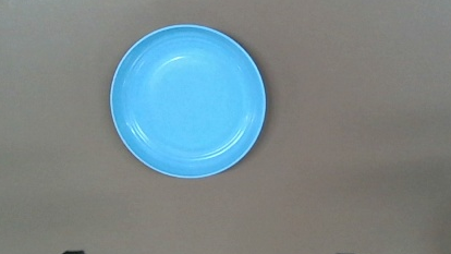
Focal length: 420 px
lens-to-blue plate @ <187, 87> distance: 56 cm.
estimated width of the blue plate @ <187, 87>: 20 cm.
